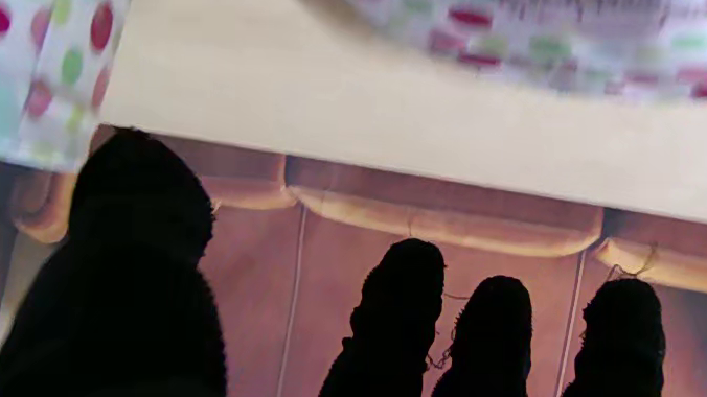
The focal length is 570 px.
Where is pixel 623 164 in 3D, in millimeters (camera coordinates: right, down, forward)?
(156, -19, 321)

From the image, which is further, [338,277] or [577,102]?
[338,277]

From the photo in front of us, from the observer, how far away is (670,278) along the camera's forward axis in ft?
1.811

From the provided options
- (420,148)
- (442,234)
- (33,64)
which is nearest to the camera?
(33,64)

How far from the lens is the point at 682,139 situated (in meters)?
0.246

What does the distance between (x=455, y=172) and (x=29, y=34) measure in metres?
0.391

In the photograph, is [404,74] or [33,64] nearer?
[33,64]

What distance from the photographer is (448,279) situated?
650 millimetres

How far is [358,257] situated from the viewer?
2.376ft

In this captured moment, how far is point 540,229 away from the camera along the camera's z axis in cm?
60.8

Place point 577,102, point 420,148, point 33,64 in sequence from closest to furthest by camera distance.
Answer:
point 33,64, point 577,102, point 420,148

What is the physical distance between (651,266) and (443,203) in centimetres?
22.8

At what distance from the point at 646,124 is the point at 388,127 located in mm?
160

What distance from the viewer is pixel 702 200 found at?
1.173ft

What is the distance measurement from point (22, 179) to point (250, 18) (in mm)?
760

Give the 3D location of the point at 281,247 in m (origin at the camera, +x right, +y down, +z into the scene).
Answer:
(-0.095, 0.066, 0.778)

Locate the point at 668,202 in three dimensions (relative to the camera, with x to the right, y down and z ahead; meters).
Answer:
(0.223, 0.003, 0.391)

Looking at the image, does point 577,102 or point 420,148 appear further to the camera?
point 420,148

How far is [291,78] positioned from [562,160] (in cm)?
17.2

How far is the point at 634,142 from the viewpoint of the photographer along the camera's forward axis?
27.3 cm

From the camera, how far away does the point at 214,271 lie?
2.694 feet

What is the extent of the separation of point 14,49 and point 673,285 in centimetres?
59.3

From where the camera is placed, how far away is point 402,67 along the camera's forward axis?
0.769 feet
